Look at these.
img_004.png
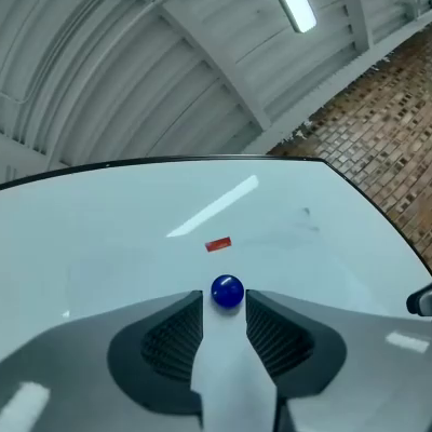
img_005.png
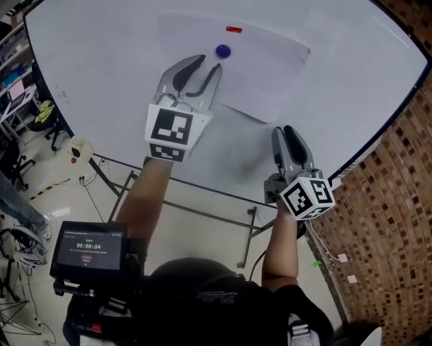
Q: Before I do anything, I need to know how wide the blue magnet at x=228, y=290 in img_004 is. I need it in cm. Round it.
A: 3
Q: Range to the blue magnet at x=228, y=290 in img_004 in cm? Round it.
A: 13
